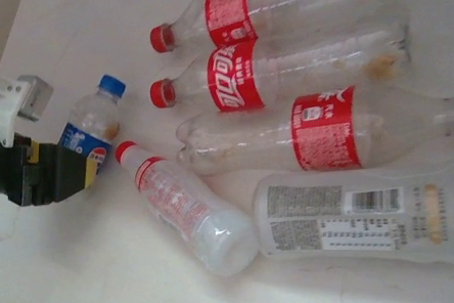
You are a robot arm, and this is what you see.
Measure the width of the small bottle @ 179,209 from the image. (Unit: inches) Leave out the unit.
2.0
I'd like to know the distance between the grey-labelled bottle @ 368,216 and the small bottle @ 179,209. (Unit: inches) Leave out the unit.
6.0
What's the depth to the blue-labelled bottle @ 93,132? (Unit: inches) Leave out the unit.
18.0
